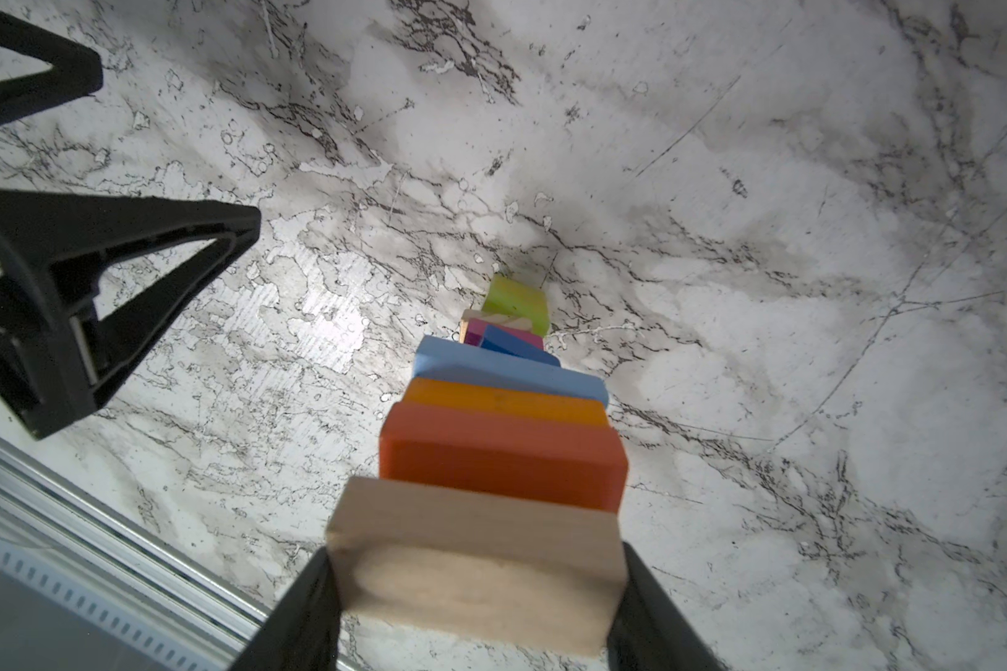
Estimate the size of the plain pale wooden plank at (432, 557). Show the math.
Physical span ~ 5.8 cm
Opposite edges: (327, 541), (623, 588)
Span in the image = sqrt((623 - 327)**2 + (588 - 541)**2) = 300 px
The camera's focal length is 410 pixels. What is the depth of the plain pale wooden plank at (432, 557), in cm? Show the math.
Distance = focal length * physical span / span in the image = 410 * 5.8 / 300 = 7.9 cm
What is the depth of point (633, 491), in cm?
25.9
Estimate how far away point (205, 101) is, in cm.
20.6
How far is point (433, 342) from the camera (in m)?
0.133
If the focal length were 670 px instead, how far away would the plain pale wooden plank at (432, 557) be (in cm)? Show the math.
Distance = focal length * physical span / span in the image = 670 * 5.8 / 300 = 13.0 cm
